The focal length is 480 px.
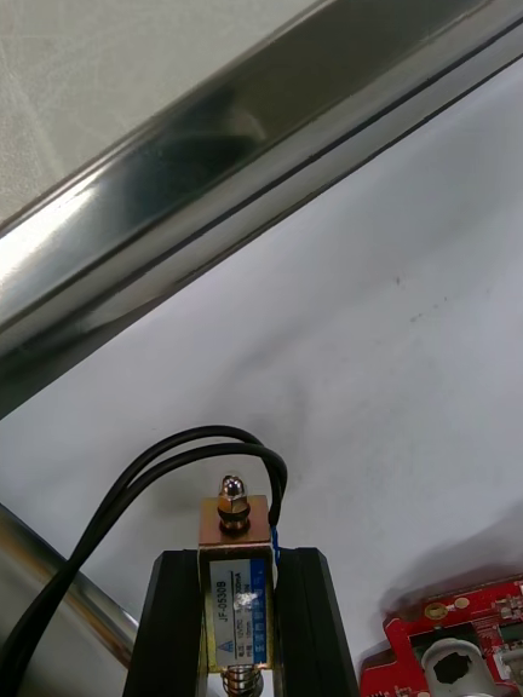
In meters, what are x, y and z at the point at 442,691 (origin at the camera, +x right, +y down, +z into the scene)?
(0.044, 0.083, 0.117)

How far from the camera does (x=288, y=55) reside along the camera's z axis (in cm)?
6.2

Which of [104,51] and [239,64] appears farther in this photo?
[104,51]

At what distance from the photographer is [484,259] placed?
0.104m

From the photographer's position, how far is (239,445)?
108mm

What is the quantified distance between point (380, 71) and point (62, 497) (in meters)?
0.105

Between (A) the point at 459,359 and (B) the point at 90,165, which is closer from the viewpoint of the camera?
(B) the point at 90,165

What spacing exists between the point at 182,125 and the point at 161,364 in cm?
5.3

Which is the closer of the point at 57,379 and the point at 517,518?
the point at 57,379

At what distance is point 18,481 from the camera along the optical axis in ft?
0.345

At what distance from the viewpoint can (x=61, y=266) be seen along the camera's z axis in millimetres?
66

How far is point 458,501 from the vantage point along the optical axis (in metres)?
0.124

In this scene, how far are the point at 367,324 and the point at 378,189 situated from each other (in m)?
0.029

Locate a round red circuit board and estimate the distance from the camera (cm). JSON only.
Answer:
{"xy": [414, 678], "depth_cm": 13.5}

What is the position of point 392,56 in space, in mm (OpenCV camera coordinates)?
(18, -39, 64)

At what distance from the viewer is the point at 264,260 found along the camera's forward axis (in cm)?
9.9

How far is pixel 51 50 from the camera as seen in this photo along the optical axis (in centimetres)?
8.4

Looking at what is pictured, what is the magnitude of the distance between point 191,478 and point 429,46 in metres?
0.094
